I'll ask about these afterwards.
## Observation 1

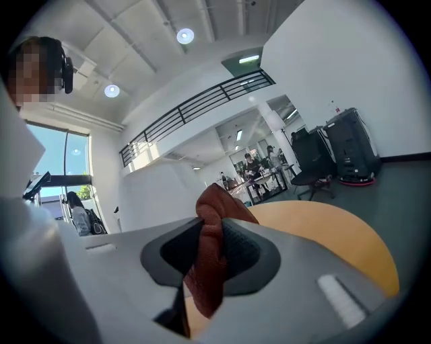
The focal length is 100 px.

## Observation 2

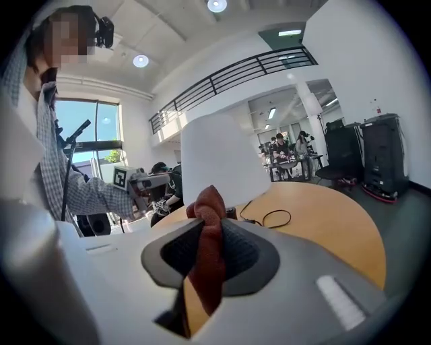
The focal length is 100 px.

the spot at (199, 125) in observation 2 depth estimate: 0.2 m
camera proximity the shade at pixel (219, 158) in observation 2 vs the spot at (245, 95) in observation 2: the shade at pixel (219, 158) in observation 2
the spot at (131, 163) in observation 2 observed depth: 2.9 m
